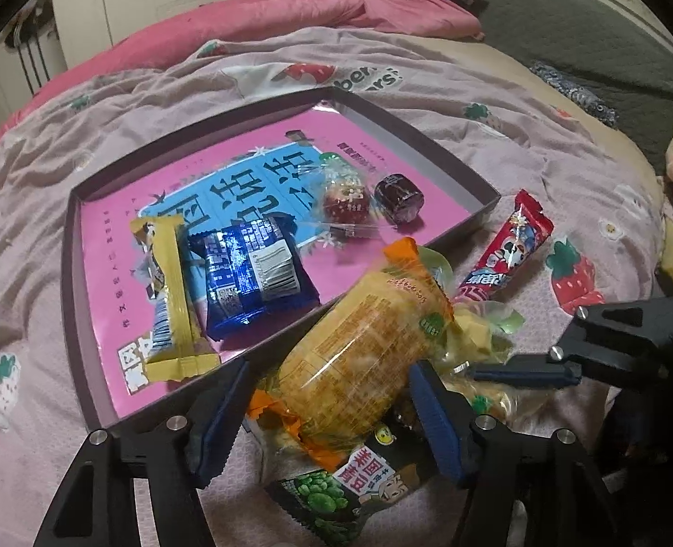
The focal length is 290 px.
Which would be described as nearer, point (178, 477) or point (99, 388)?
point (178, 477)

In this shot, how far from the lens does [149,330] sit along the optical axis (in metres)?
0.147

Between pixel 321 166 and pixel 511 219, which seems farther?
pixel 321 166

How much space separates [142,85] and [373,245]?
0.486 meters

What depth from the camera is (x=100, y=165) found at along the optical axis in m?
0.234

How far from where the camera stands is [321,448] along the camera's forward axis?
0.103 metres

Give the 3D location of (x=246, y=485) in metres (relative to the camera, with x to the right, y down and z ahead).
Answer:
(-0.044, 0.102, 0.109)

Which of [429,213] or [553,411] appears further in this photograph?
[429,213]

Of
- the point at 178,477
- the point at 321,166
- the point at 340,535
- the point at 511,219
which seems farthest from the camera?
the point at 321,166

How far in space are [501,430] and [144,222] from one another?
8.22 inches

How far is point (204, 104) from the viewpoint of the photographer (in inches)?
11.90

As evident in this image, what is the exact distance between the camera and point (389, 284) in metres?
0.117

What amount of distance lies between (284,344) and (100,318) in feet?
0.437

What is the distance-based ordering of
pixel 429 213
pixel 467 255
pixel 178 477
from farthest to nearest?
1. pixel 429 213
2. pixel 467 255
3. pixel 178 477

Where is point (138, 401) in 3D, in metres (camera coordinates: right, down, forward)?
(-0.109, 0.069, 0.122)

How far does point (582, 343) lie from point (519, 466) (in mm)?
84

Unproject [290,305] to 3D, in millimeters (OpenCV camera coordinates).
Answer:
(-24, 16, 149)

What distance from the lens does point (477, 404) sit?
10.5 centimetres

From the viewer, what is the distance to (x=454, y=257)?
0.192 meters

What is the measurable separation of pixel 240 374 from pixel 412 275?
7.9 centimetres

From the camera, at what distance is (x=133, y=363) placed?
5.26 inches

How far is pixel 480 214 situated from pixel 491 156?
136 mm

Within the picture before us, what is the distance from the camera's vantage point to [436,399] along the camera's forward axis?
84 millimetres
